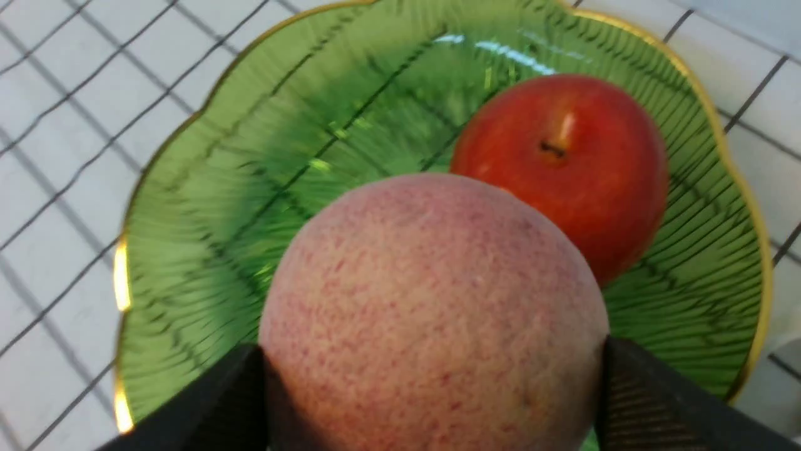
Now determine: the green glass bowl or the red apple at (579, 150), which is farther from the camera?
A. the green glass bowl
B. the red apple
A
